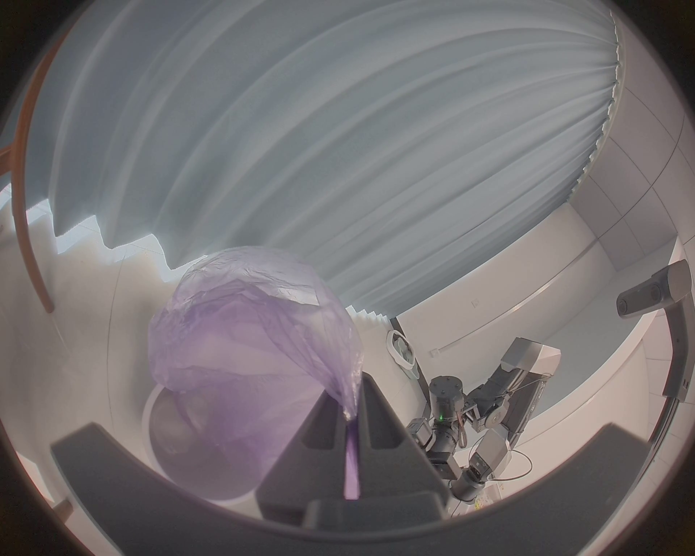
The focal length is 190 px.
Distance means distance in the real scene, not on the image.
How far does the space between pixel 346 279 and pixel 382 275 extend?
0.729ft

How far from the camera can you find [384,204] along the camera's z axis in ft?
1.93

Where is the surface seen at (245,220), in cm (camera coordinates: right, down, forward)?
(-29.4, -16.6, 48.3)

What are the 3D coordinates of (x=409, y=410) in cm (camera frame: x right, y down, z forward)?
(47.4, 101.6, 122.5)

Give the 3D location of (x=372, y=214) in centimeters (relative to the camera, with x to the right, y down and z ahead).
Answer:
(8.1, -21.5, 60.4)

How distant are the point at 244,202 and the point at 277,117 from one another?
257 mm

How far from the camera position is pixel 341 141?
401 mm

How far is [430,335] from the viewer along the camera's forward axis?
1847 millimetres

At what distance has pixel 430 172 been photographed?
53.5 cm

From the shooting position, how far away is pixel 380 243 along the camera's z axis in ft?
2.60

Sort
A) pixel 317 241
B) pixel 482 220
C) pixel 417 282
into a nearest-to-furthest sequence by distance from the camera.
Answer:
pixel 317 241 → pixel 482 220 → pixel 417 282

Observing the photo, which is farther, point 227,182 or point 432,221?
point 432,221

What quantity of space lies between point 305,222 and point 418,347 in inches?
71.25

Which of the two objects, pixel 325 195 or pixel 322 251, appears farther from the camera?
pixel 322 251

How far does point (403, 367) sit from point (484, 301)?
3.560 feet

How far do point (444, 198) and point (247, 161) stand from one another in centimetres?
71.3

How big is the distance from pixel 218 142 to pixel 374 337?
4.993ft

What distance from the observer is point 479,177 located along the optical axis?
2.049 feet

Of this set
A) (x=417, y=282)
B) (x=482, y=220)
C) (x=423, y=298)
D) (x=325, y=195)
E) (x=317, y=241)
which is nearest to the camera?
(x=325, y=195)

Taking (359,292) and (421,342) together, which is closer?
(359,292)

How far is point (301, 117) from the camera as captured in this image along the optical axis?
0.26 metres

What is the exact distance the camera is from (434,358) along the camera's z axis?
1786 mm

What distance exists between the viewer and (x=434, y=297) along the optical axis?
1891 millimetres
